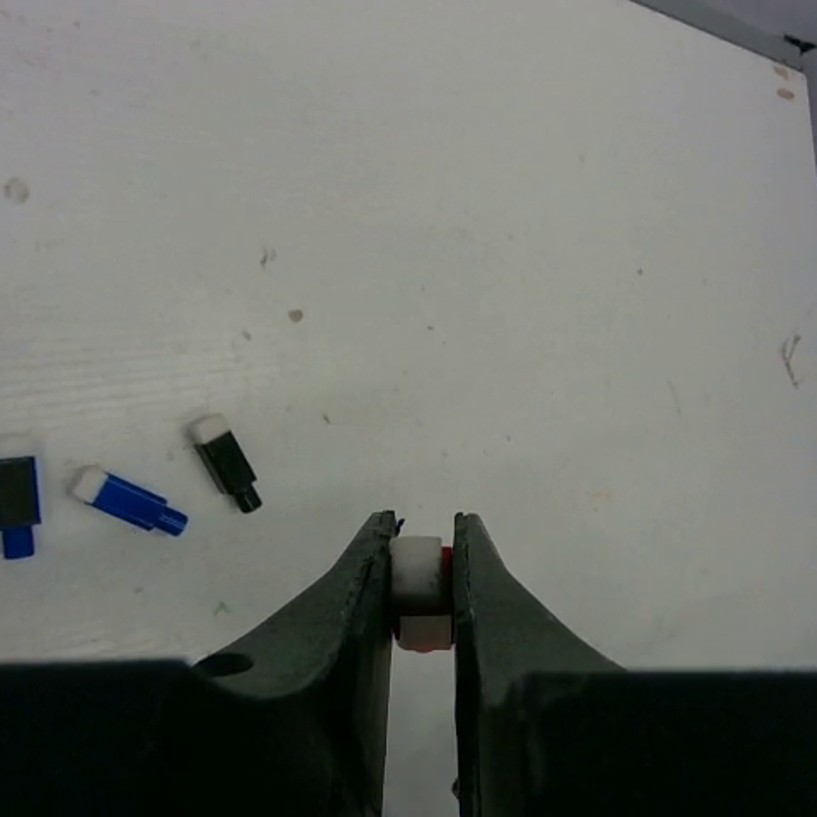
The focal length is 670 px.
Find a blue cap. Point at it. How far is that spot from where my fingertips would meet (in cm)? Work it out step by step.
Where the fingertips would meet: pixel (436, 523), depth ≈ 14.8 cm
Blue cap: pixel (97, 489), depth ≈ 23.0 cm
Forward = object depth - fingertip depth = 23.0 - 14.8 = 8.2 cm
Right of the fingertips ≈ -12.3 cm
Down from the fingertips ≈ 0.2 cm
Straight-line distance = sqrt(forward^2 + right^2 + down^2) = sqrt(8.2^2 + (-12.3)^2 + 0.2^2) = 14.8 cm
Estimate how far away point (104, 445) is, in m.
0.240
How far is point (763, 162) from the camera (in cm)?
55.1
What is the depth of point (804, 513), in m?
0.568
